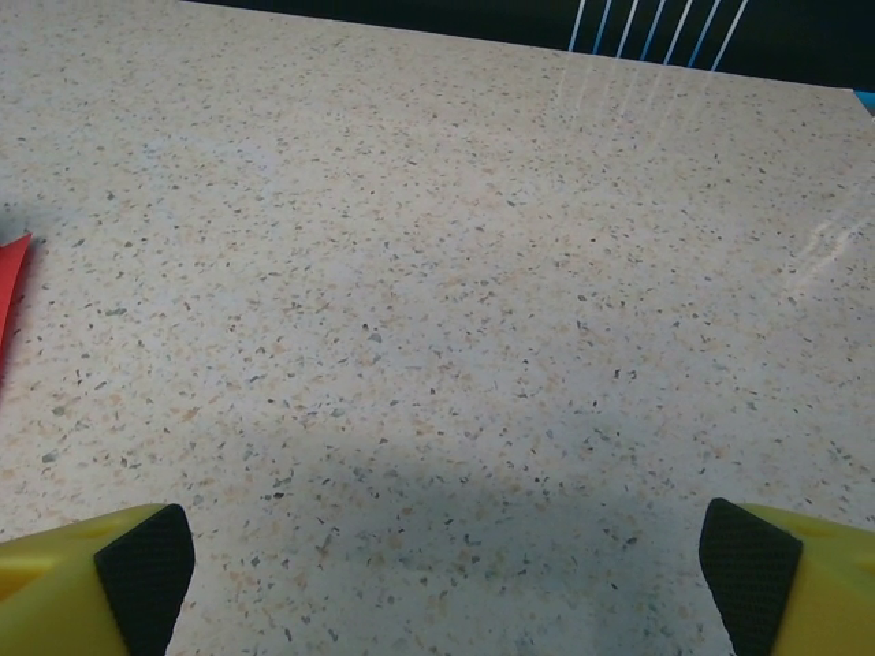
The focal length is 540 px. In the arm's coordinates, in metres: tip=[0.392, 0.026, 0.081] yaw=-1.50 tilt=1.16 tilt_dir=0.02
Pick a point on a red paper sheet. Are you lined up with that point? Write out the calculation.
Red paper sheet: pixel (10, 253)
Where the gripper would land, going straight down: (422, 624)
Error right in the image ~ -0.170 m
Error up in the image ~ 0.130 m
Image right, in the arm's axes = (cos(yaw), sin(yaw)) = (cos(-1.50), sin(-1.50)) = (0.071, -0.997)
Image up, in the arm's axes = (-sin(yaw), cos(yaw)) = (0.997, 0.071)
Move = error right * image right + error up * image up = -0.170 * (0.071, -0.997) + 0.130 * (0.997, 0.071) = (0.118, 0.179) m
New position = tip + move = (0.392, 0.026) + (0.118, 0.179) = (0.510, 0.205) m
Distance to move = sqrt(0.118**2 + 0.179**2) = 0.214 m
Lined up (within 0.02 m)? 0.214 >= 0.02, so no
